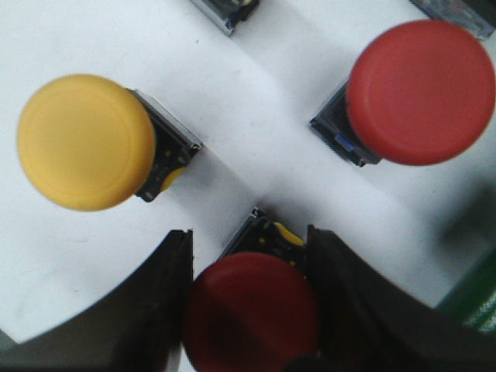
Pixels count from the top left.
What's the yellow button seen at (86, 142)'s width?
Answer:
3.8 centimetres
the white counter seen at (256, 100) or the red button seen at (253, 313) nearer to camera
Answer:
The red button
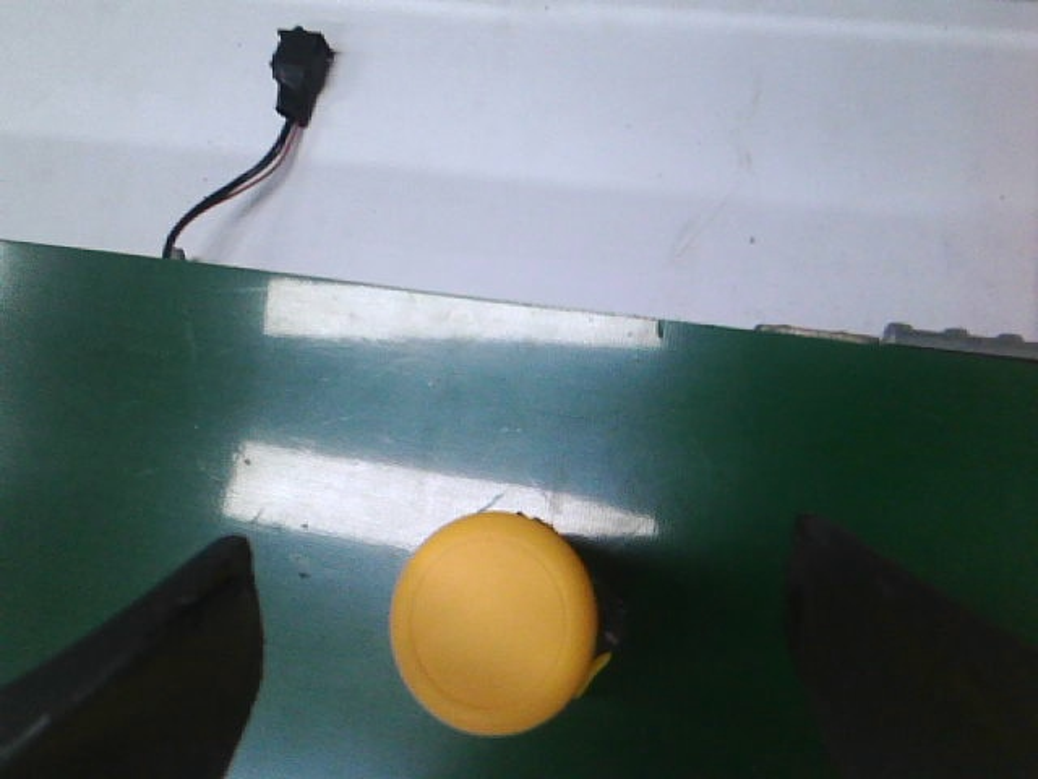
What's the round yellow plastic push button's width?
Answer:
3.7 centimetres
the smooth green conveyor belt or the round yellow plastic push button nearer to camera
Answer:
The round yellow plastic push button
